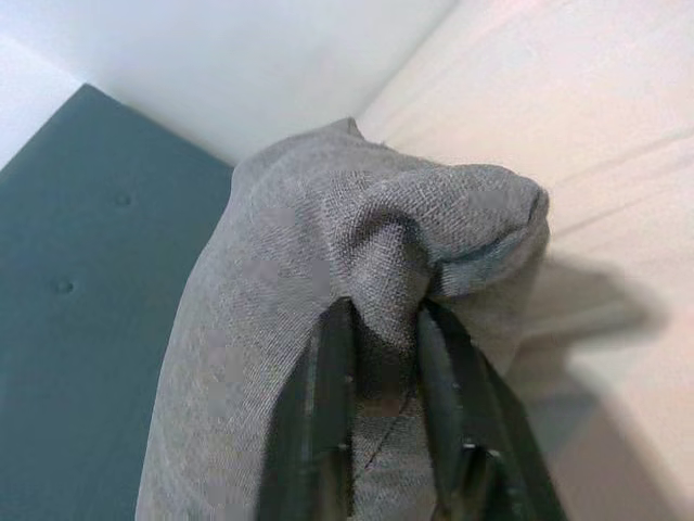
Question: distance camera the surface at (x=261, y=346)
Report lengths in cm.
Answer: 12.9cm

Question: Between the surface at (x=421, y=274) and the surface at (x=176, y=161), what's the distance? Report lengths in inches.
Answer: 37.8in

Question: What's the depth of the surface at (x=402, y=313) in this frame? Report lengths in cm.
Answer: 9.8cm

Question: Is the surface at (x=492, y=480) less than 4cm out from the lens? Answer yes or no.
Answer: no

